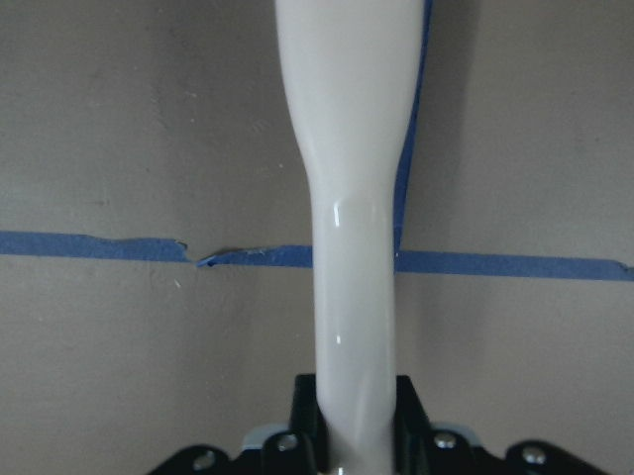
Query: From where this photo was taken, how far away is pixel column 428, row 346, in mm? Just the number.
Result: 210
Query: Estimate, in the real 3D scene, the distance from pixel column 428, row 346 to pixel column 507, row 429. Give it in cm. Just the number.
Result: 6.7
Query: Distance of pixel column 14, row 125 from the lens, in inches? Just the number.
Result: 6.6
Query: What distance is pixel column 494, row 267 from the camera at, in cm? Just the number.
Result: 19.9
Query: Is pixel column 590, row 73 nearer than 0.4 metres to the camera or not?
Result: yes
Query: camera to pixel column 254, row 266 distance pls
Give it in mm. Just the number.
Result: 192
